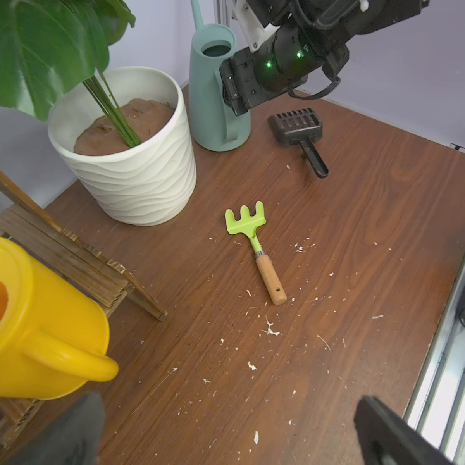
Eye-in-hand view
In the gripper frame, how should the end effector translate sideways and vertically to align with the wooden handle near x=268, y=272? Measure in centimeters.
7.4 centimeters to the right, then 14.7 centimeters down

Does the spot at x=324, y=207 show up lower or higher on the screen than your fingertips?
higher

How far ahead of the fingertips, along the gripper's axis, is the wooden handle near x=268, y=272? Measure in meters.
around 0.320 meters

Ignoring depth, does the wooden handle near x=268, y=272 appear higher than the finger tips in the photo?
yes

